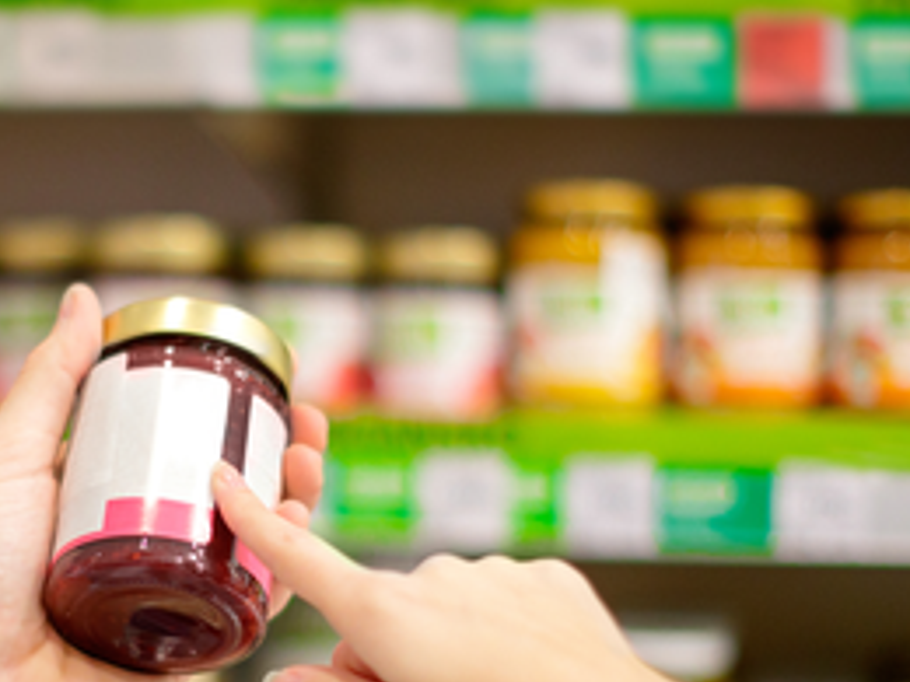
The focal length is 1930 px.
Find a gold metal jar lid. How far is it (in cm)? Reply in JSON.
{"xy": [204, 327], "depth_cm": 64.3}
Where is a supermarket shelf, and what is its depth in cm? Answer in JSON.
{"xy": [495, 491], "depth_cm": 95.0}
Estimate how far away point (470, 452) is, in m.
0.952
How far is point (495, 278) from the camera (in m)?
1.001
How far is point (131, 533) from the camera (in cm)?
60.1
